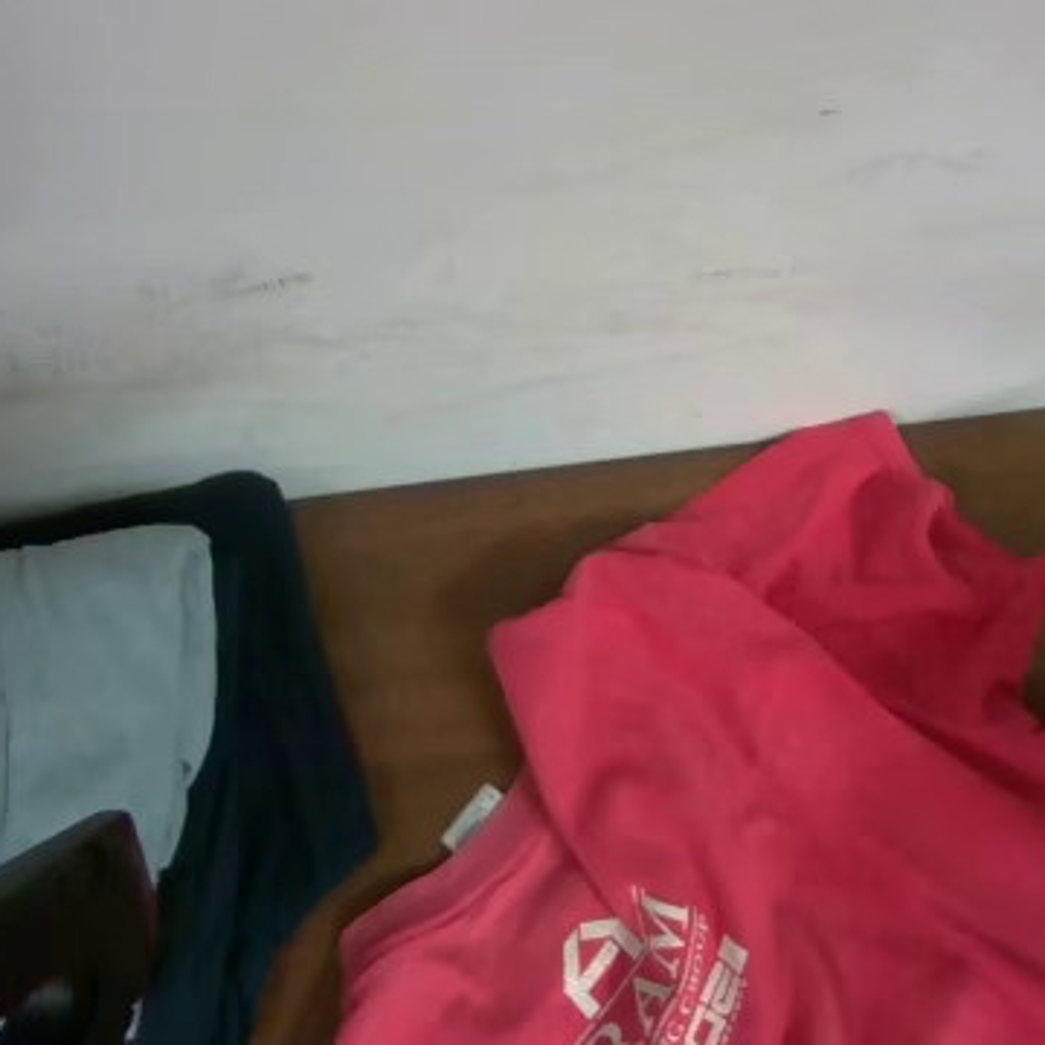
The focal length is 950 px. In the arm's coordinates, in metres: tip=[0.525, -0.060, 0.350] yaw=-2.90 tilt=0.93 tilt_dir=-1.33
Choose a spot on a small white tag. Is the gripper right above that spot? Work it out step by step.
Small white tag: at (477, 811)
Going straight down, the gripper lands at: (602, 973)
Gap right in the image ≈ -0.061 m
Gap up in the image ≈ 0.071 m
Image right, in the arm's axes = (cos(yaw), sin(yaw)) = (cos(-2.90), sin(-2.90)) = (-0.971, -0.239)
Image up, in the arm's axes = (-sin(yaw), cos(yaw)) = (0.239, -0.971)
Move = gap right * image right + gap up * image up = -0.061 * (-0.971, -0.239) + 0.071 * (0.239, -0.971) = (0.076, -0.054) m
New position = tip + move = (0.525, -0.060) + (0.076, -0.054) = (0.601, -0.114) m
Length of the move = sqrt(0.076^2 + (-0.054)^2) = 0.093 m
Lined up (within 0.02 m)? 0.093 >= 0.02, so no
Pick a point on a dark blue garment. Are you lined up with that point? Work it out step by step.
Dark blue garment: at (277, 840)
Going straight down, the gripper lands at: (602, 973)
Gap right in the image ≈ -0.147 m
Gap up in the image ≈ 0.052 m
Image right, in the arm's axes = (cos(yaw), sin(yaw)) = (cos(-2.90), sin(-2.90)) = (-0.971, -0.239)
Image up, in the arm's axes = (-sin(yaw), cos(yaw)) = (0.239, -0.971)
Move = gap right * image right + gap up * image up = -0.147 * (-0.971, -0.239) + 0.052 * (0.239, -0.971) = (0.155, -0.015) m
New position = tip + move = (0.525, -0.060) + (0.155, -0.015) = (0.680, -0.075) m
Length of the move = sqrt(0.155^2 + (-0.015)^2) = 0.156 m
Lined up (within 0.02 m)? 0.156 >= 0.02, so no
